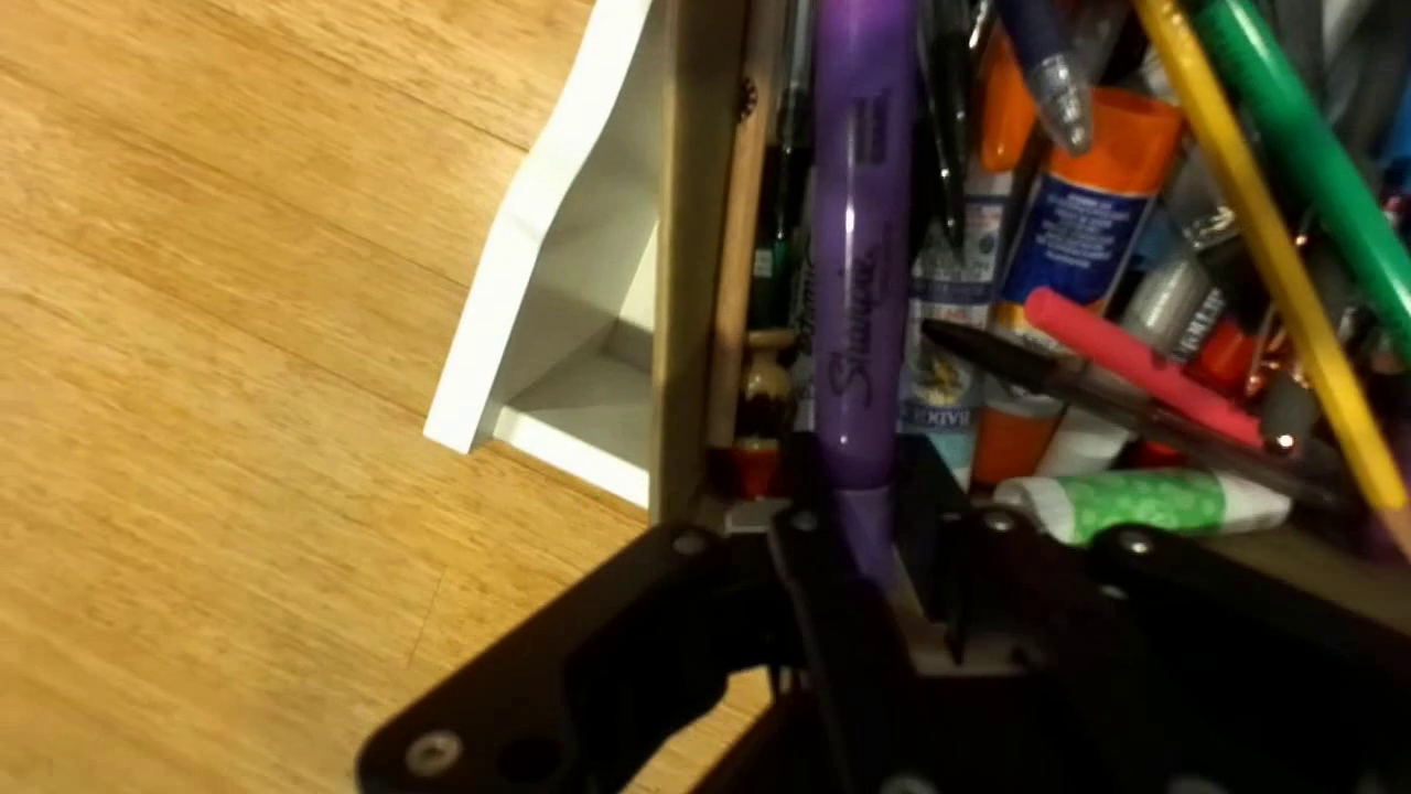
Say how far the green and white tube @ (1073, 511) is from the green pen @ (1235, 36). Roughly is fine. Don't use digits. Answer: One hundred seven millimetres
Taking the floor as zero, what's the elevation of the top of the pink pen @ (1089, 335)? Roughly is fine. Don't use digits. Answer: Five hundred five millimetres
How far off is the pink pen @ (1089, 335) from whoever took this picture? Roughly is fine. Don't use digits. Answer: One hundred eighty-eight millimetres
